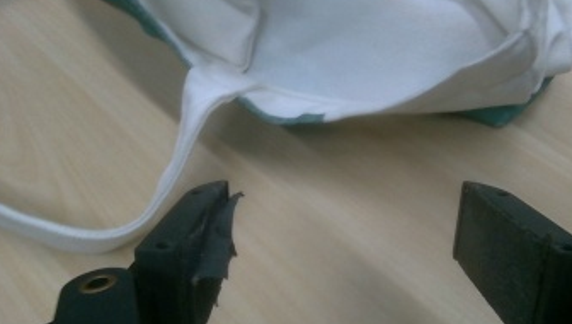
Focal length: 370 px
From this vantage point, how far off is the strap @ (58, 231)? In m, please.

0.167 m, roughly.

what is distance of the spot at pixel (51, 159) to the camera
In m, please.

Around 0.193 m.

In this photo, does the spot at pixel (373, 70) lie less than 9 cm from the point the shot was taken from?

No

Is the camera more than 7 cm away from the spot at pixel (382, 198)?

Yes

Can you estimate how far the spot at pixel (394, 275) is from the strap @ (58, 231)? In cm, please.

Roughly 14.5 cm.

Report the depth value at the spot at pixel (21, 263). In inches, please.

The depth is 6.5 in.

